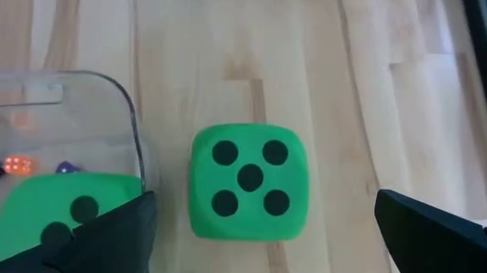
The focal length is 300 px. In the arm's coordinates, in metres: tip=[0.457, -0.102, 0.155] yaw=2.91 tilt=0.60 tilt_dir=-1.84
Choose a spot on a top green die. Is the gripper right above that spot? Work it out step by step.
Top green die: pixel (249, 180)
Where the gripper would land: (258, 219)
Offset right in the picture ≈ -0.006 m
Offset up in the picture ≈ 0.024 m
Picture right, in the arm's axes = (cos(yaw), sin(yaw)) = (cos(2.91), sin(2.91)) = (-0.973, 0.230)
Picture up, in the arm's axes = (-sin(yaw), cos(yaw)) = (-0.230, -0.973)
Move = offset right * picture right + offset up * picture up = -0.006 * (-0.973, 0.230) + 0.024 * (-0.230, -0.973) = (0.000, -0.025) m
Target = tip + move = (0.457, -0.102) + (0.000, -0.025) = (0.457, -0.127) m
Distance to move = sqrt(0.000^2 + (-0.025)^2) = 0.025 m
Lined up (within 0.02 m)? 0.025 >= 0.02, so no
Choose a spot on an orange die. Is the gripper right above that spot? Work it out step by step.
Orange die: pixel (19, 164)
Where the gripper would land: (258, 219)
Offset right in the picture ≈ -0.203 m
Offset up in the picture ≈ 0.048 m
Picture right, in the arm's axes = (cos(yaw), sin(yaw)) = (cos(2.91), sin(2.91)) = (-0.973, 0.230)
Picture up, in the arm's axes = (-sin(yaw), cos(yaw)) = (-0.230, -0.973)
Move = offset right * picture right + offset up * picture up = -0.203 * (-0.973, 0.230) + 0.048 * (-0.230, -0.973) = (0.186, -0.093) m
Target = tip + move = (0.457, -0.102) + (0.186, -0.093) = (0.643, -0.195) m
Distance to move = sqrt(0.186^2 + (-0.093)^2) = 0.208 m
Lined up (within 0.02 m)? 0.208 >= 0.02, so no
